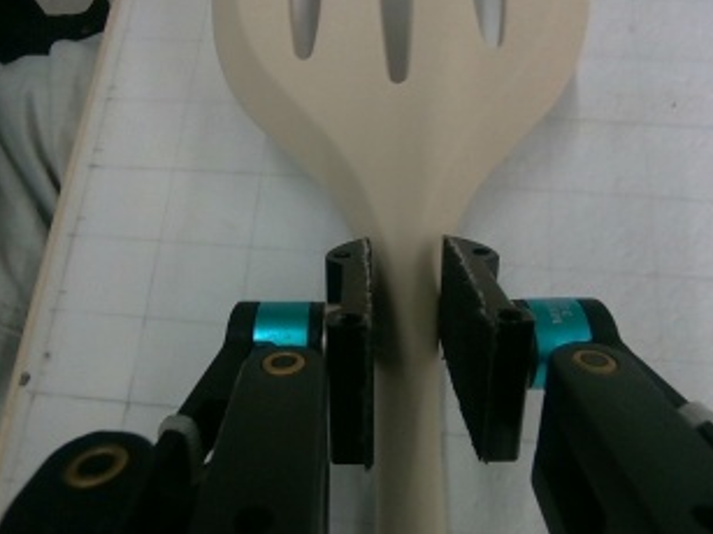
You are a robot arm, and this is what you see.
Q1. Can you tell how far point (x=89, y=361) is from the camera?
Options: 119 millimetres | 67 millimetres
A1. 119 millimetres

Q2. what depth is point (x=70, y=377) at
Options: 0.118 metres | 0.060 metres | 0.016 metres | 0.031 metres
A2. 0.118 metres

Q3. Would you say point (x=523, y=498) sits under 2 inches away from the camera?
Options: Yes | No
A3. No

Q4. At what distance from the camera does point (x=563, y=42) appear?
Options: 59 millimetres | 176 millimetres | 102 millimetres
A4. 102 millimetres

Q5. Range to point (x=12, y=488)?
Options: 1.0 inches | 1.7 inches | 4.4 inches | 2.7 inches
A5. 4.4 inches

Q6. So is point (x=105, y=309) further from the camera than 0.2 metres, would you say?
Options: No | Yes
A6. No

